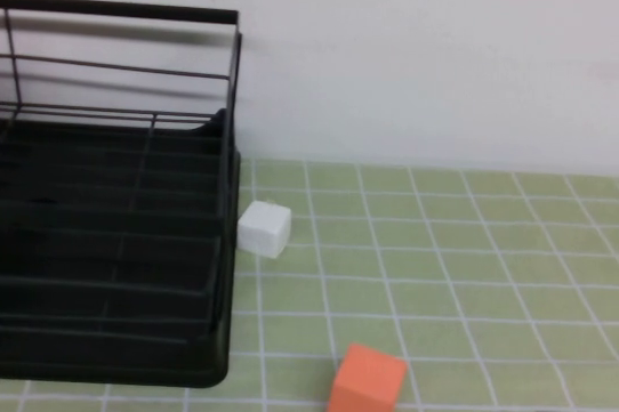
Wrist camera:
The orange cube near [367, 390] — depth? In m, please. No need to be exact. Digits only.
0.41
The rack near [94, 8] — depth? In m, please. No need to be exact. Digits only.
0.62
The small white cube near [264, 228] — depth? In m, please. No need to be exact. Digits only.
0.56
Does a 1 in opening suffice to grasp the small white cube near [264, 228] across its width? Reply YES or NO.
NO
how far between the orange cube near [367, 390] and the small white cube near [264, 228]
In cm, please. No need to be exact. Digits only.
19
